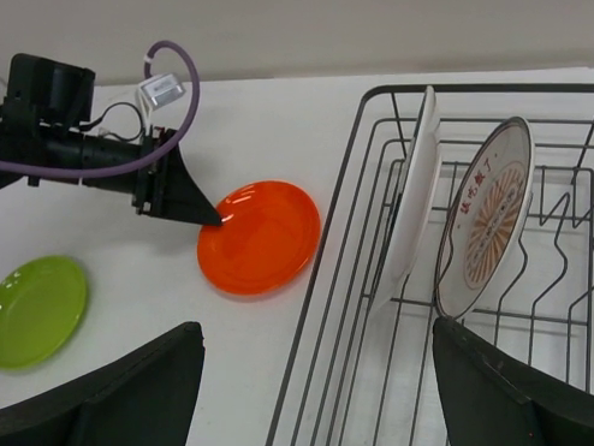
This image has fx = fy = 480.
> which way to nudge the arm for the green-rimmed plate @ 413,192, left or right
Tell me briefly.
The green-rimmed plate @ 413,192? right.
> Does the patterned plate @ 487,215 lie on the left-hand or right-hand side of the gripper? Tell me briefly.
Right, that's it.
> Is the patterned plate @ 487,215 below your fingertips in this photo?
No.
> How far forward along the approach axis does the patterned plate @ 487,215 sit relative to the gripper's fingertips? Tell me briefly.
Around 0.221 m forward.
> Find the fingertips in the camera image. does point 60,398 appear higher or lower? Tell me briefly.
Point 60,398 is lower in the camera image.
